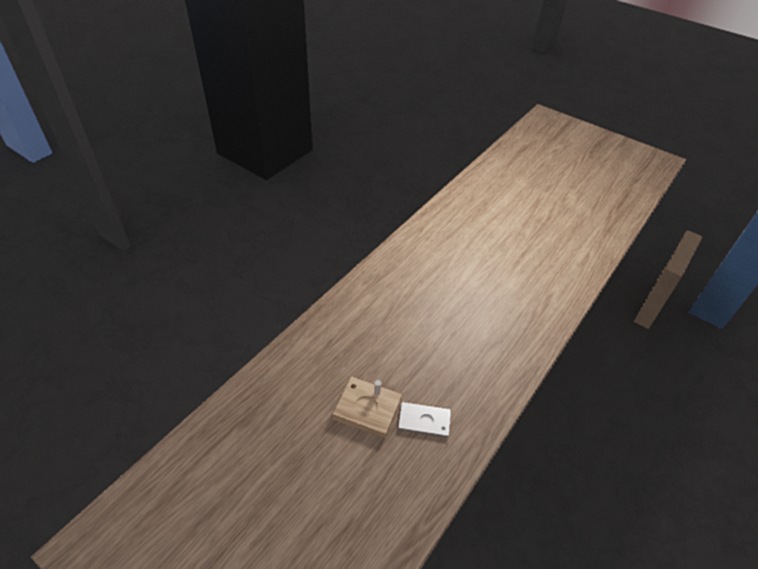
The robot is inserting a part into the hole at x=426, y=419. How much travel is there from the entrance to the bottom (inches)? 0.2 in.
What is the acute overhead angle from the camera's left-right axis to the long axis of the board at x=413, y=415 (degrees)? 9 degrees.
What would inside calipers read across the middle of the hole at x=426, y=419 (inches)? 1.1 in.
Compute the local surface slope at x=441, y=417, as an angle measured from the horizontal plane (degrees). 0 degrees.
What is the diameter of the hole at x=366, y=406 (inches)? 1.9 in.
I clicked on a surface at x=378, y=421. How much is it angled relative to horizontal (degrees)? 1 degree.
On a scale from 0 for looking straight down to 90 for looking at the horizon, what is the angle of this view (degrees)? 43 degrees.
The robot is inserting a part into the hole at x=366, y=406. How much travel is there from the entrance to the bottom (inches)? 0.2 in.
